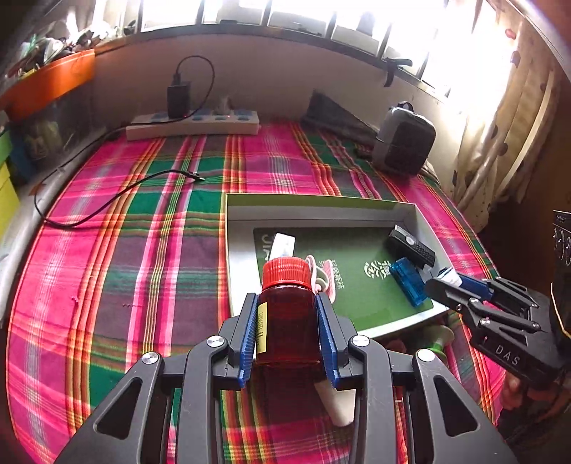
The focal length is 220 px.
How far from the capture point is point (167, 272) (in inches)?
6.75

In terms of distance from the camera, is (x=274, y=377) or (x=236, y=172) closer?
(x=274, y=377)

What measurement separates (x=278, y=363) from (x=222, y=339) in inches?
1.35

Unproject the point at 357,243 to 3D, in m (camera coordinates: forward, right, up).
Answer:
(0.237, 0.080, -0.001)

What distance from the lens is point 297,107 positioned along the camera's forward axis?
43.7cm

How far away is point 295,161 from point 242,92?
0.238 m

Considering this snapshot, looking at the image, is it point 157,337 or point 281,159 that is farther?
point 281,159

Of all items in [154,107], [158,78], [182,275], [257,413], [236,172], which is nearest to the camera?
[257,413]

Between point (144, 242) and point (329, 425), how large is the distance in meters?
0.228

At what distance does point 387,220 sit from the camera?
26.8 cm

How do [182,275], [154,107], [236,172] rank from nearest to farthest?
1. [182,275]
2. [236,172]
3. [154,107]

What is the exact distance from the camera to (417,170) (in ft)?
1.209

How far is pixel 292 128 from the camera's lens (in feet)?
1.394

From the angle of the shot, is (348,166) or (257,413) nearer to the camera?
(257,413)

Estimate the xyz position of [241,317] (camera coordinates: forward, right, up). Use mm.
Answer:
(97, -20, -34)

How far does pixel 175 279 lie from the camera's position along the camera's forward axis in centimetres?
16.9

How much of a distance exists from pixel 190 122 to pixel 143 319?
0.329 m

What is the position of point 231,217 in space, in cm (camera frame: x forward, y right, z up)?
(21.6, -5.4, 2.5)

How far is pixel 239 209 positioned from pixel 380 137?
300 mm

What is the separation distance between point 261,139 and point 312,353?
36.2 cm

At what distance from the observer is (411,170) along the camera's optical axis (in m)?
0.369

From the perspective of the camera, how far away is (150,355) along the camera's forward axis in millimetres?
65

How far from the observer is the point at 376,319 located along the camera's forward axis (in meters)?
0.182
